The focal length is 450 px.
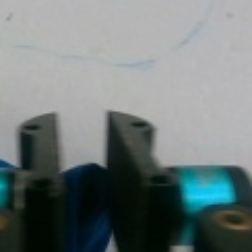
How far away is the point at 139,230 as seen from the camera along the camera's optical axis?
84mm

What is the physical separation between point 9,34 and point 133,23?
5.0 centimetres

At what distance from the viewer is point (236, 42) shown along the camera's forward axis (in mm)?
181

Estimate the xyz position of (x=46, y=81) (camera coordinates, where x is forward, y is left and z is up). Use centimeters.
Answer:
(17.0, 3.1, 1.7)

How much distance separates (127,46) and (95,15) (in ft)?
0.067

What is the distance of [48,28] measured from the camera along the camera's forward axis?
0.183 metres

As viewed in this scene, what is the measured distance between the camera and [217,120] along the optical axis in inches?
6.44

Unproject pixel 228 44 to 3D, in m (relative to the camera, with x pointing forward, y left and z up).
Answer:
(0.180, -0.037, 0.030)

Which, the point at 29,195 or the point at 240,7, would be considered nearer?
the point at 29,195

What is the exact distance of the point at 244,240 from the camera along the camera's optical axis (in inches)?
2.73

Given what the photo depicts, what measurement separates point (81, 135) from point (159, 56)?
4.4 centimetres

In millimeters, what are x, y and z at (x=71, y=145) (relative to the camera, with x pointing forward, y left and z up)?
(156, 19, -7)

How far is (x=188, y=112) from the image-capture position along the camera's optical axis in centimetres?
16.5

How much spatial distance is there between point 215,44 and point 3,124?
0.280 feet

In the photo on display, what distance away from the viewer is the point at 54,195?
0.250 feet

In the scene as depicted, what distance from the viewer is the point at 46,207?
0.076 metres

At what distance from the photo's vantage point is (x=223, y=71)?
174 mm

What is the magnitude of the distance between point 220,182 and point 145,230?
1.6 cm
